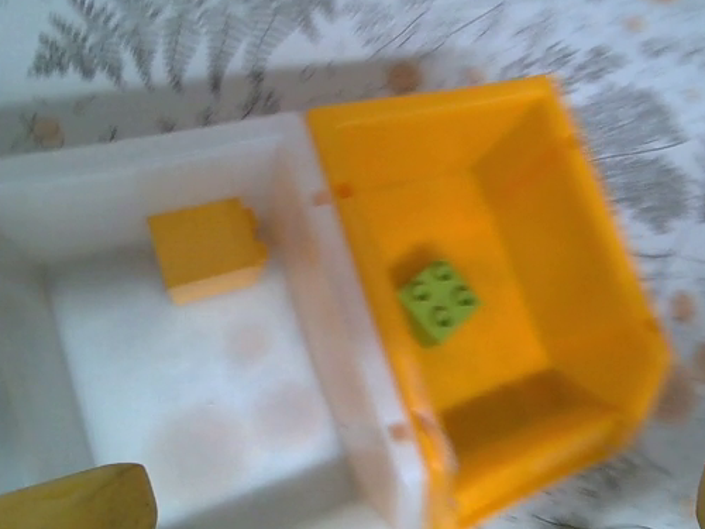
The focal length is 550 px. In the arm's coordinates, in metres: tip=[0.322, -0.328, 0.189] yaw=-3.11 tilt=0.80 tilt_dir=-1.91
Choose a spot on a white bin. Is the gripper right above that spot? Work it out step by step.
White bin: at (255, 402)
Where the gripper would land: (294, 459)
Offset right in the picture ≈ -0.019 m
Offset up in the picture ≈ 0.025 m
Picture right, in the arm's axes = (cos(yaw), sin(yaw)) = (cos(-3.11), sin(-3.11)) = (-1.000, -0.032)
Picture up, in the arm's axes = (-sin(yaw), cos(yaw)) = (0.032, -1.000)
Move = offset right × picture right + offset up × picture up = -0.019 × (-1.000, -0.032) + 0.025 × (0.032, -1.000) = (0.020, -0.024) m
Goal = tip + move = (0.322, -0.328) + (0.020, -0.024) = (0.342, -0.352) m
Length of the move = √(0.020² + (-0.024)²) = 0.031 m
Lined up (within 0.02 m)? 0.031 ≥ 0.02, so no
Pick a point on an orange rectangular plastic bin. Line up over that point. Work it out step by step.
Orange rectangular plastic bin: at (474, 178)
Where the gripper would land: (294, 459)
Offset right in the picture ≈ 0.092 m
Offset up in the picture ≈ 0.150 m
Picture right, in the arm's axes = (cos(yaw), sin(yaw)) = (cos(-3.11), sin(-3.11)) = (-1.000, -0.032)
Picture up, in the arm's axes = (-sin(yaw), cos(yaw)) = (0.032, -1.000)
Move = offset right × picture right + offset up × picture up = 0.092 × (-1.000, -0.032) + 0.150 × (0.032, -1.000) = (-0.087, -0.153) m
Goal = tip + move = (0.322, -0.328) + (-0.087, -0.153) = (0.235, -0.481) m
Length of the move = √((-0.087)² + (-0.153)²) = 0.176 m
Already lined up (within 0.02 m)? 0.176 ≥ 0.02, so no
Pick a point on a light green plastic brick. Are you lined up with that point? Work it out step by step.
Light green plastic brick: at (440, 301)
Where the gripper would land: (294, 459)
Offset right in the picture ≈ 0.063 m
Offset up in the picture ≈ 0.072 m
Picture right, in the arm's axes = (cos(yaw), sin(yaw)) = (cos(-3.11), sin(-3.11)) = (-1.000, -0.032)
Picture up, in the arm's axes = (-sin(yaw), cos(yaw)) = (0.032, -1.000)
Move = offset right × picture right + offset up × picture up = 0.063 × (-1.000, -0.032) + 0.072 × (0.032, -1.000) = (-0.061, -0.074) m
Goal = tip + move = (0.322, -0.328) + (-0.061, -0.074) = (0.261, -0.402) m
Length of the move = √((-0.061)² + (-0.074)²) = 0.096 m
Lined up (within 0.02 m)? 0.096 ≥ 0.02, so no
